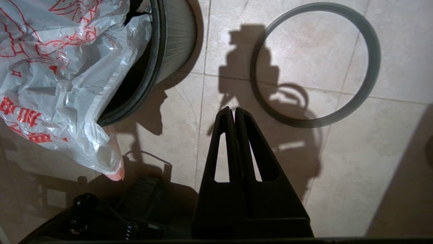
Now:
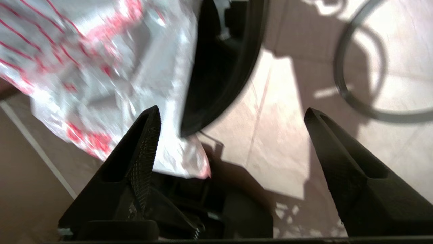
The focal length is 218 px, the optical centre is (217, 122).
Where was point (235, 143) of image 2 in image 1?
[182, 162]
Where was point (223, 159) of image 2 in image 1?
[173, 180]
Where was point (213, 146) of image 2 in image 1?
[162, 167]
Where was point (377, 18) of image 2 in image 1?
[272, 45]
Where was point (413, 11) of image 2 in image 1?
[294, 40]
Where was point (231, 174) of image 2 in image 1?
[182, 197]
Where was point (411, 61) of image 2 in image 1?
[304, 76]
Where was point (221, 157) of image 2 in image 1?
[170, 179]
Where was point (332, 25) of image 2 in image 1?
[243, 51]
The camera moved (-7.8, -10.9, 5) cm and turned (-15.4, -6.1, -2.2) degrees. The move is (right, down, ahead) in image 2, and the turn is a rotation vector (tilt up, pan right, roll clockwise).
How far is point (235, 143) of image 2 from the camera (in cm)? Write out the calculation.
Same point in image 1: (182, 162)
Lens distortion: small
With the camera's turn undone = (182, 162) rotated by (15.4, 6.1, 2.2) degrees = (206, 102)
Disparity in y = 102 - 143 = -41 px
Pixels from centre = 102 - 122 = -20 px
Depth = (focal length · move down - pixels from centre · move ahead) / disparity = (218 · (-10.9) - (-20) · 5) / (-41) = (-2376.2 - (-100)) / (-41) = -2276.2 / (-41) = 55.5 cm
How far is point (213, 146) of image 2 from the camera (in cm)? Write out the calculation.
Same point in image 1: (162, 167)
Lens distortion: small
With the camera's turn undone = (162, 167) rotated by (15.4, 6.1, 2.2) degrees = (186, 106)
Disparity in y = 106 - 146 = -40 px
Pixels from centre = 106 - 122 = -16 px
Depth = (focal length · move down - pixels from centre · move ahead) / disparity = (218 · (-10.9) - (-16) · 5) / (-40) = (-2376.2 - (-80)) / (-40) = -2296.2 / (-40) = 57.4 cm
